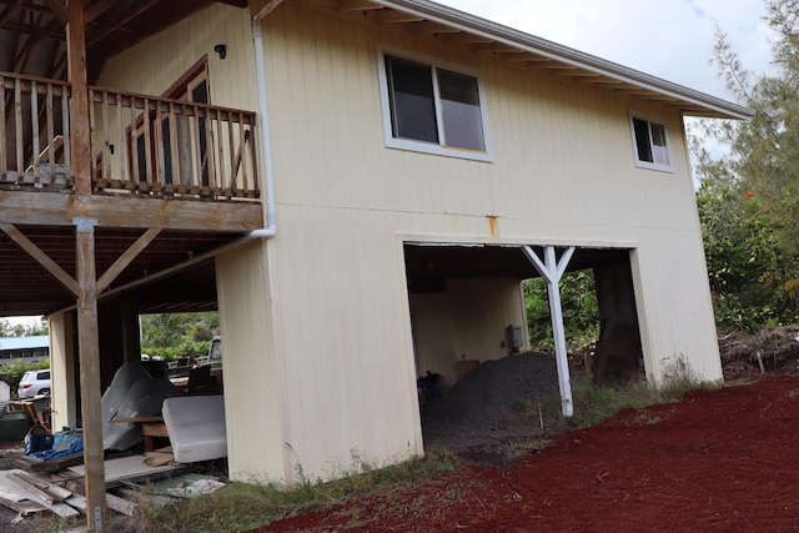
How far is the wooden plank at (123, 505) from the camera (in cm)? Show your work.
Endpoints: (105, 499), (135, 511)
Physical size ~ 29.1 cm
Apparent size = sqrt((135 - 105)**2 + (511 - 499)**2) = 32 px
Focal length ~ 690 px
Distance from the camera = focal length * physical size / apparent size = 690 * 29.1 / 32 = 627.5 cm
